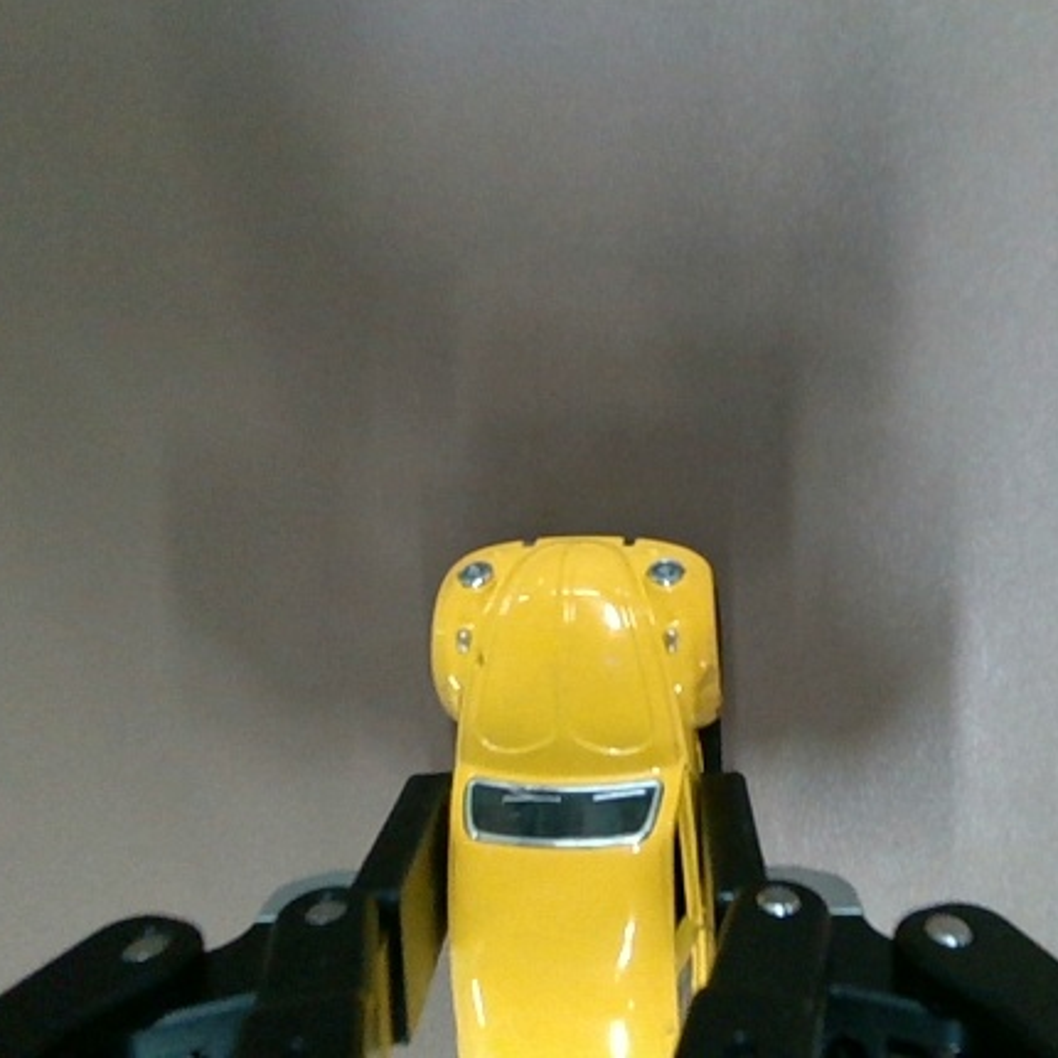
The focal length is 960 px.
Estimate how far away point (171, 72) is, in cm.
16.9
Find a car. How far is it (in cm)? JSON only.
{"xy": [576, 675], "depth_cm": 14.3}
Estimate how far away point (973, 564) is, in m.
0.158
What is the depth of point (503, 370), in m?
0.163
